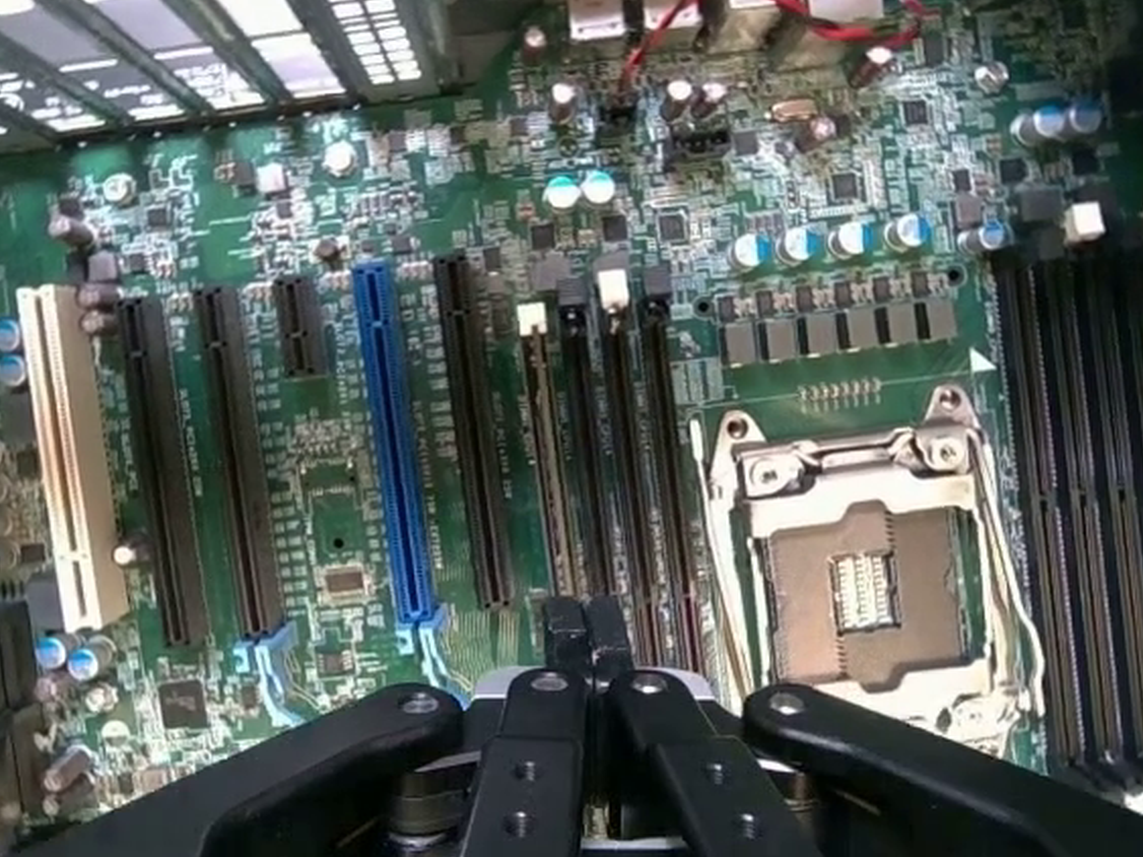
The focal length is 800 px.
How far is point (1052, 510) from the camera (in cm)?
20.5
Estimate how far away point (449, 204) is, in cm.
20.7
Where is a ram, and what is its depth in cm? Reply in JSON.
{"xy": [543, 455], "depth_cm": 20.6}
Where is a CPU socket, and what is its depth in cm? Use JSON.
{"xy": [867, 579], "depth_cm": 20.7}
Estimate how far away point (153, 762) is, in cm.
21.1
